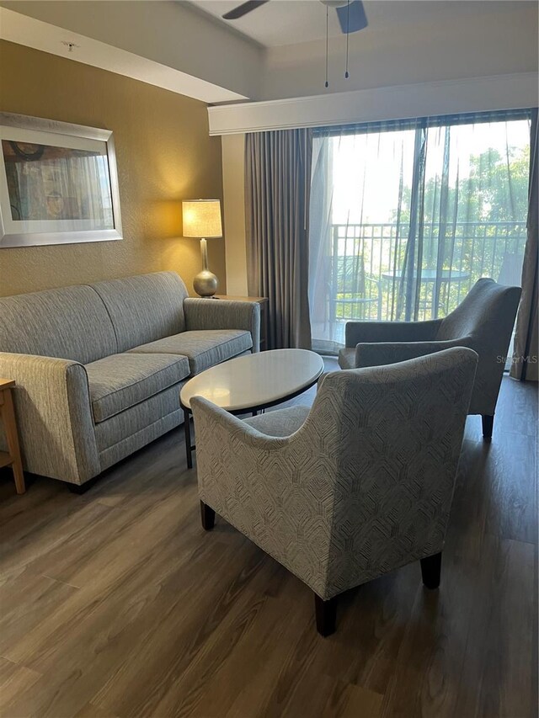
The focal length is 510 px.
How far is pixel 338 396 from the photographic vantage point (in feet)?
4.26

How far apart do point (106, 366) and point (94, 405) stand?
0.55m

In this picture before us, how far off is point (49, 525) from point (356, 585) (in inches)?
55.8

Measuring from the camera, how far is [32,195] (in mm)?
3059

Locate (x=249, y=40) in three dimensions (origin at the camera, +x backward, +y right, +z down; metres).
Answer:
(-4.18, -0.16, -2.59)

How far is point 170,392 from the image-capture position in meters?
3.09

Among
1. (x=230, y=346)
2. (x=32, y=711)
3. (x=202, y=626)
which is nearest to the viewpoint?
(x=32, y=711)

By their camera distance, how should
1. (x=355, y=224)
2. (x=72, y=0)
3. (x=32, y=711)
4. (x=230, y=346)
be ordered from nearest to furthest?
(x=32, y=711)
(x=72, y=0)
(x=230, y=346)
(x=355, y=224)

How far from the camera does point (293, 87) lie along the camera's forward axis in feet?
14.5

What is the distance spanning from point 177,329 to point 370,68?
2.57 metres

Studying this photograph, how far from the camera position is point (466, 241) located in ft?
13.3

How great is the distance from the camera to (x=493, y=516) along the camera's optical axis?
229 centimetres

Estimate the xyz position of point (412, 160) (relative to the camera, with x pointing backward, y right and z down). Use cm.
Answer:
(-411, 114, -159)

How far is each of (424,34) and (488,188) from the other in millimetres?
1230

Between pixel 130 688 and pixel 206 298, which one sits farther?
pixel 206 298

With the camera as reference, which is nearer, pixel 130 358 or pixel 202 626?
pixel 202 626

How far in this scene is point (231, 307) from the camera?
4098 millimetres

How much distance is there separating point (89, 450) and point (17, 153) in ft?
5.84

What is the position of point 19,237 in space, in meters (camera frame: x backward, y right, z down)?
(-3.00, -1.46, -0.71)

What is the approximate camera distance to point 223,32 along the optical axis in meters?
3.90

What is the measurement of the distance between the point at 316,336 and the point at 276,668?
11.8 ft

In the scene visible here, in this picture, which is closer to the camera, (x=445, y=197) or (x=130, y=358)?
(x=130, y=358)

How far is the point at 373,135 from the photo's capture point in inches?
165
